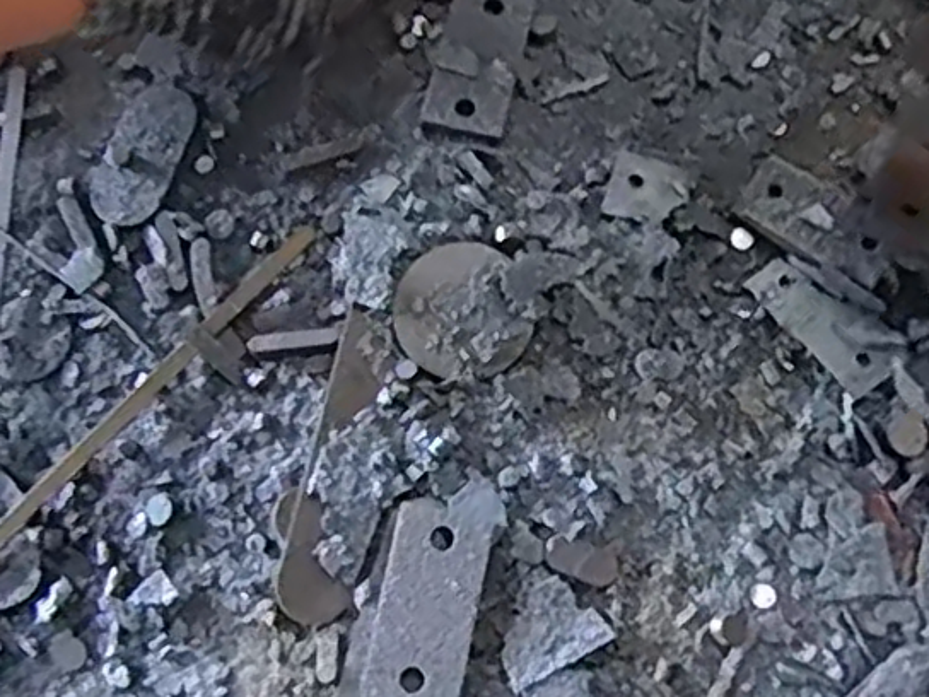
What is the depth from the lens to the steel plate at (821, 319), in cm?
53.4
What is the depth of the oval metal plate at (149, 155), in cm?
57.8
